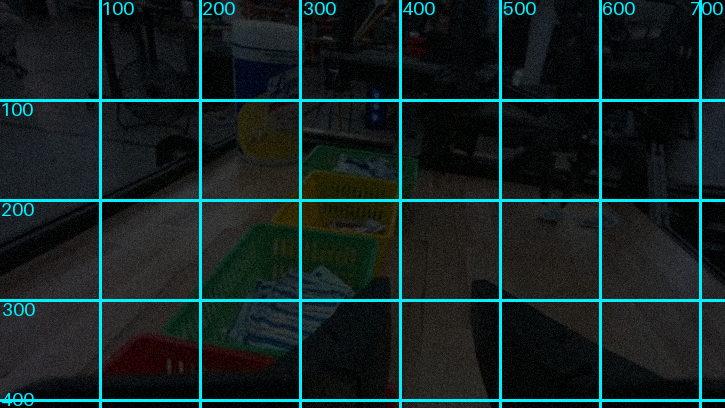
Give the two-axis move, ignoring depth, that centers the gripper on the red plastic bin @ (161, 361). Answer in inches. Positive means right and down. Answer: [-5.9, 3.9]
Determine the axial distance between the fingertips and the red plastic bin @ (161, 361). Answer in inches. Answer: 3.6
